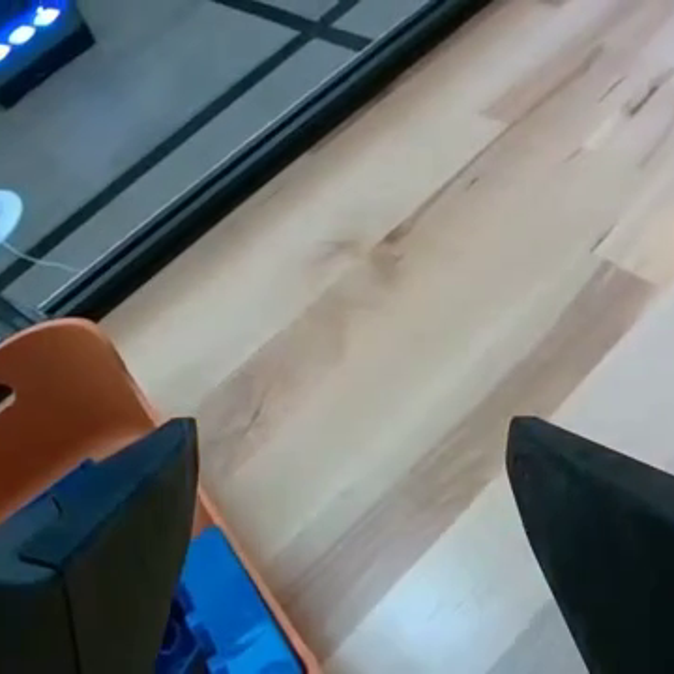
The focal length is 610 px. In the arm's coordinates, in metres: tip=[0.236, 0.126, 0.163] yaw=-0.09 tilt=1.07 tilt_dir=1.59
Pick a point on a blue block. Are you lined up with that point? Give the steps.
Blue block: pixel (225, 600)
Where the gripper would land if lowered vertically: (411, 657)
Error right in the picture ≈ -0.057 m
Error up in the picture ≈ 0.010 m
Picture right, in the arm's axes = (cos(yaw), sin(yaw)) = (cos(-0.09), sin(-0.09)) = (0.996, -0.090)
Picture up, in the arm's axes = (-sin(yaw), cos(yaw)) = (0.090, 0.996)
Move = error right × picture right + error up × picture up = -0.057 × (0.996, -0.090) + 0.010 × (0.090, 0.996) = (-0.056, 0.015) m
Target = tip + move = (0.236, 0.126) + (-0.056, 0.015) = (0.180, 0.141) m
Distance to move = √((-0.056)² + 0.015²) = 0.058 m
Lined up (within 0.02 m)? 0.058 ≥ 0.02, so no
